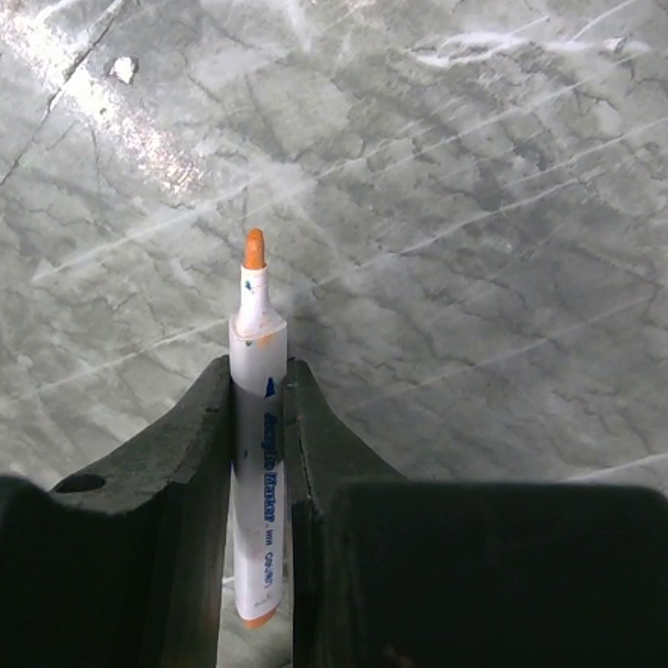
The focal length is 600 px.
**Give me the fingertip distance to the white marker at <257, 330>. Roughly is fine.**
Approx. 3 cm.

